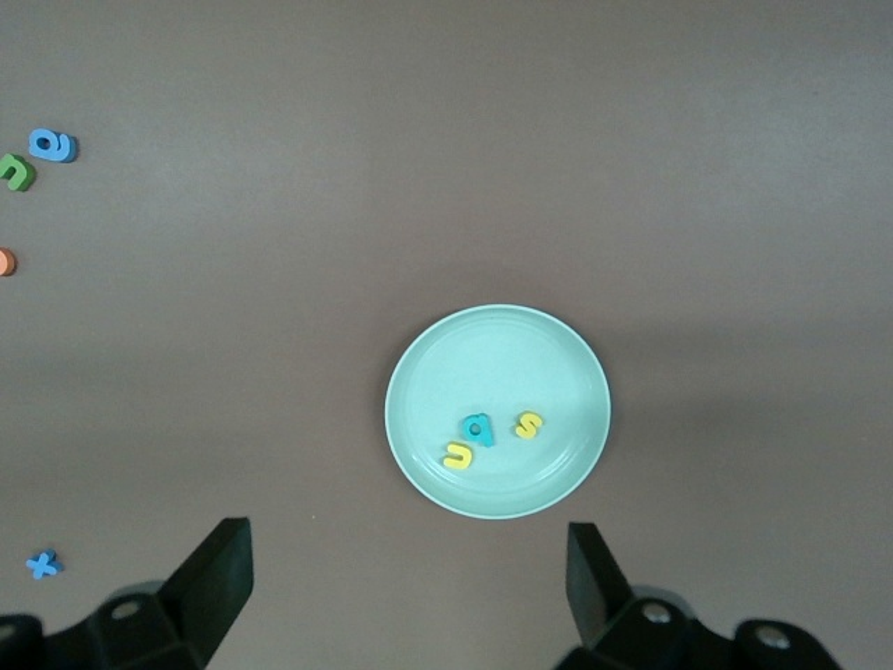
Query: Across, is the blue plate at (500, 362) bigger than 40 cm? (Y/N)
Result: N
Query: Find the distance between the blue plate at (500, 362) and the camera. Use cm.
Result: Around 48.8 cm
